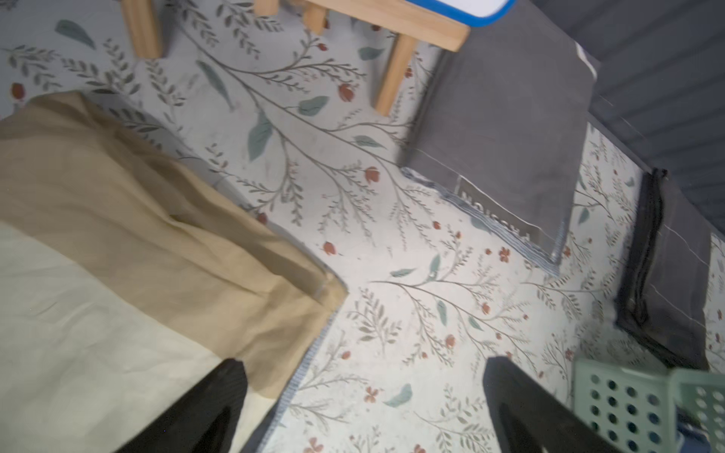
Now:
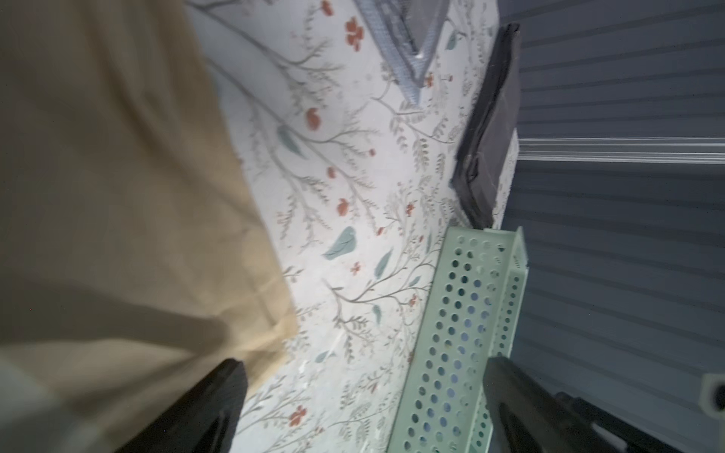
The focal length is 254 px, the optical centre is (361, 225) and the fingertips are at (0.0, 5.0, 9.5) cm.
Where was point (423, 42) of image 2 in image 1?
[557, 233]
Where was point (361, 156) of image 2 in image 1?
[517, 321]
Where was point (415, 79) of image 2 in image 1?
[552, 261]
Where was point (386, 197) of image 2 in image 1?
[543, 347]
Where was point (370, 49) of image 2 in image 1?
[516, 256]
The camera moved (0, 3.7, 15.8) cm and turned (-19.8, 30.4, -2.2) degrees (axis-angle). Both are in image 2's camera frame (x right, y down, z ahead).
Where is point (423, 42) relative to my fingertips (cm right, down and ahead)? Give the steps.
In image 1: (557, 233)
Lens distortion: small, but non-square pixels can throw off triangulation
Depth by eye ~ 16.8 cm
Right of the camera ~ 4.1 cm
Down from the camera ~ -11.4 cm
From the fingertips = (right, down, depth) - fingertips = (4.1, -11.4, 16.8) - (0.0, 5.0, 9.5) = (4.1, -16.4, 7.3) cm
Is that point where the fingertips would close? no
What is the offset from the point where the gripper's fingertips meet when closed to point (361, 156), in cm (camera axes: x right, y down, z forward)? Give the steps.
In image 1: (517, 321)
Lens distortion: small, but non-square pixels can throw off triangulation
Depth by eye ~ 18.0 cm
Right of the camera ~ 0.0 cm
Down from the camera ~ -4.6 cm
From the fingertips = (right, down, depth) - fingertips = (0.0, -4.6, 18.0) - (0.0, 5.0, 9.5) = (0.0, -9.6, 8.5) cm
Is that point where the fingertips would close? no
